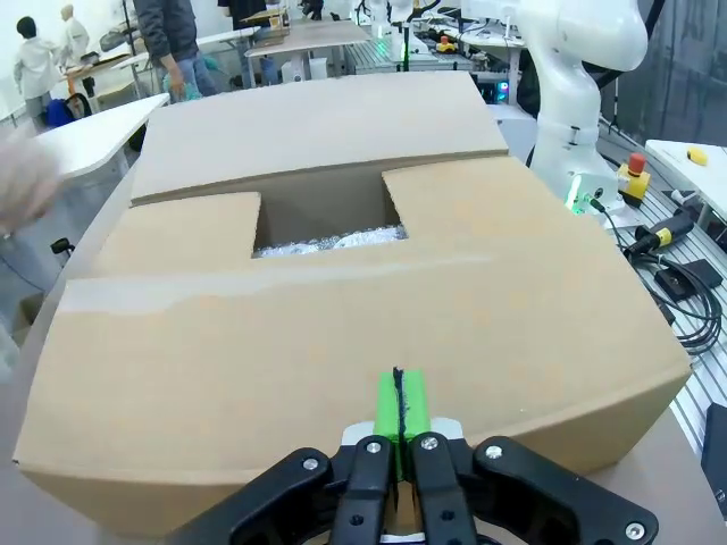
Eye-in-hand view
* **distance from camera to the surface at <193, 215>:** 12.1 inches
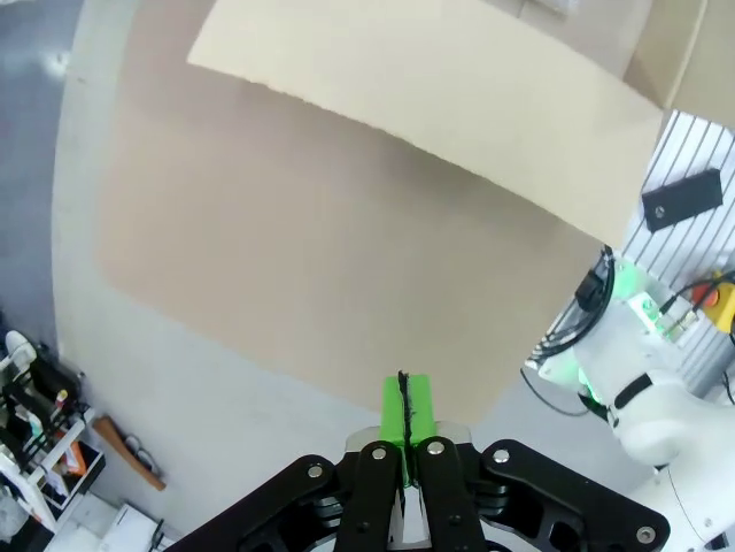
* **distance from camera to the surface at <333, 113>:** 15.7 inches
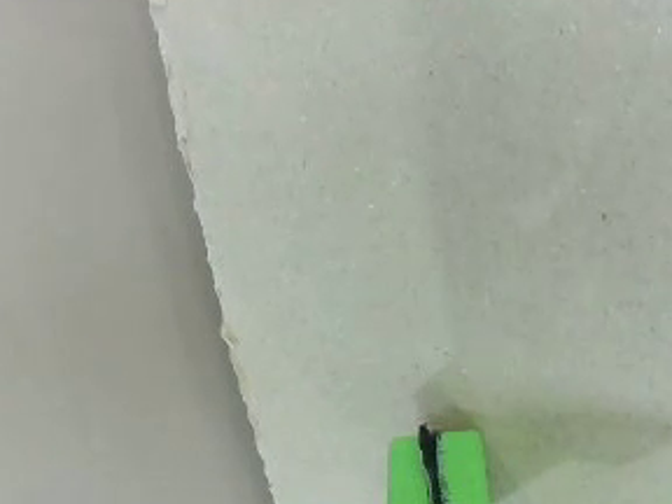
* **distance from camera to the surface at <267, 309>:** 5.7 inches
